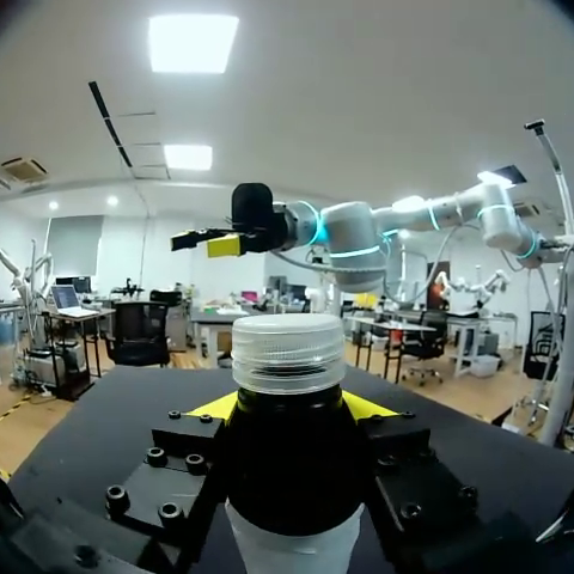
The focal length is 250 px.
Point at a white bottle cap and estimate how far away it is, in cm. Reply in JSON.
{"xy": [289, 353], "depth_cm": 8.3}
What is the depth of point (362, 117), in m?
1.547
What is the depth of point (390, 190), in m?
2.793
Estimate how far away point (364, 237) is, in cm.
45.0
